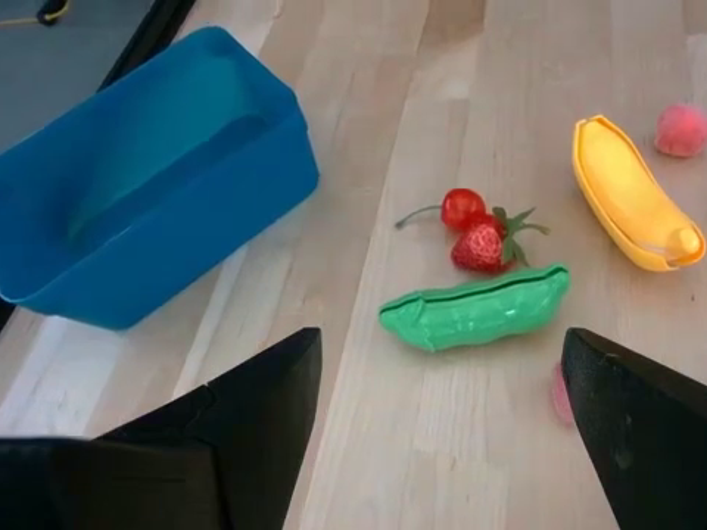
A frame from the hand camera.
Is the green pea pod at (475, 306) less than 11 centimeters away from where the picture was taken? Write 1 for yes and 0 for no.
0
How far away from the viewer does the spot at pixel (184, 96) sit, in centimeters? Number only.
35.2
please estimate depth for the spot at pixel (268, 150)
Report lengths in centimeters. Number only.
27.5
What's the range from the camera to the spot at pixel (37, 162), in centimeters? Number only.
33.2
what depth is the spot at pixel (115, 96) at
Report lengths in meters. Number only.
0.332
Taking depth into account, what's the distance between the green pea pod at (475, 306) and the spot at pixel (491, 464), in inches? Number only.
2.8
